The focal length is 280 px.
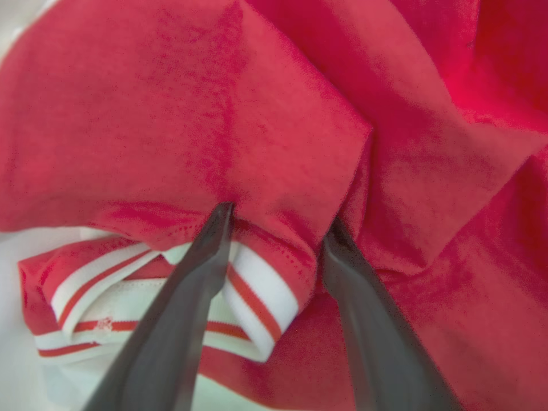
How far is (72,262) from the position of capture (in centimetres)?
10.7

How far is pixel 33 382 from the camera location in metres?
0.109

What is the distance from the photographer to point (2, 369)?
0.333 feet

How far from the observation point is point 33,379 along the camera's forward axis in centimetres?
11.0

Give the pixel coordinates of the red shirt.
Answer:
(174,114)

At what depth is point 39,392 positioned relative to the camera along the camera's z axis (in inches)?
4.33

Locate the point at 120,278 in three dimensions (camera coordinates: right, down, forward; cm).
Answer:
(-6.0, 2.9, 10.6)

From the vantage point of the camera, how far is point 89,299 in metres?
0.103

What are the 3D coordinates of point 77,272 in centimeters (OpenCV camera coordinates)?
(-7.7, 2.6, 10.6)

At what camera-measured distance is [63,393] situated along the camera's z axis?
113 millimetres

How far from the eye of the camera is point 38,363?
0.364 feet
